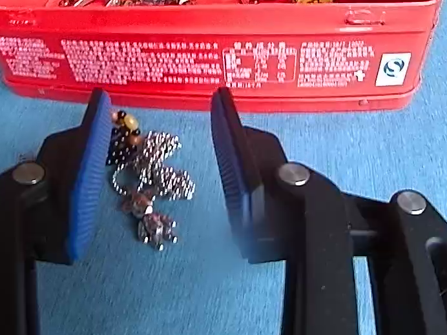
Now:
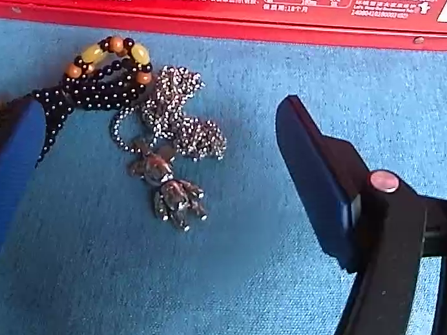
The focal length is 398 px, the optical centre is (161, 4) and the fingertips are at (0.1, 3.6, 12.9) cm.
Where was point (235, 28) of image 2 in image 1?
[206, 102]
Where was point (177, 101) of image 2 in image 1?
[158, 156]
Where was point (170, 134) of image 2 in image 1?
[152, 180]
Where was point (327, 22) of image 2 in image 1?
[279, 94]
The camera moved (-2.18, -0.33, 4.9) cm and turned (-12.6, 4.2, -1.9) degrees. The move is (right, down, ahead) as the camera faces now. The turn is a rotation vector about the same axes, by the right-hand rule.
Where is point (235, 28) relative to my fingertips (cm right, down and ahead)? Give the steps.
Same point in image 1: (206, 102)
Lens distortion: small
Without the rotation = (206, 102) rotated by (12.6, -4.2, 1.9) degrees = (174, 13)
Parallax in x = 174 - 235 = -61 px
Pixels from centre = 174 - 161 = 13 px
Depth = (focal length · move right - pixels from centre · move ahead) / parallax = (398 · (-2.18) - 13 · 4.9) / (-61) = (-867.64 - 63.7) / (-61) = -931.34 / (-61) = 15.3 cm
Right of the camera = (x - centre x) · depth / focal length = (235 - 161) · 15.3 / 398 = 2.8 cm
Down from the camera = (y - centre y) · depth / focal length = (28 - 4) · 15.3 / 398 = 0.9 cm
Offset = (right, down, depth) - fingertips = (2.8, 0.9, 15.3) - (0.1, 3.6, 12.9) = (2.7, -2.7, 2.4) cm
Between the fingers? no
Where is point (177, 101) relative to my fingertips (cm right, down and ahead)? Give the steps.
Same point in image 1: (158, 156)
Lens distortion: small
Without the rotation = (158, 156) rotated by (12.6, -4.2, 1.9) degrees = (126, 62)
Parallax in x = 126 - 177 = -51 px
Pixels from centre = 126 - 161 = -35 px
Depth = (focal length · move right - pixels from centre · move ahead) / parallax = (398 · (-2.18) - (-35) · 4.9) / (-51) = (-867.64 - (-171.5)) / (-51) = -696.14 / (-51) = 13.6 cm
Right of the camera = (x - centre x) · depth / focal length = (177 - 161) · 13.6 / 398 = 0.5 cm
Down from the camera = (y - centre y) · depth / focal length = (101 - 4) · 13.6 / 398 = 3.3 cm
Offset = (right, down, depth) - fingertips = (0.5, 3.3, 13.6) - (0.1, 3.6, 12.9) = (0.4, -0.3, 0.7) cm
Between the fingers? maybe
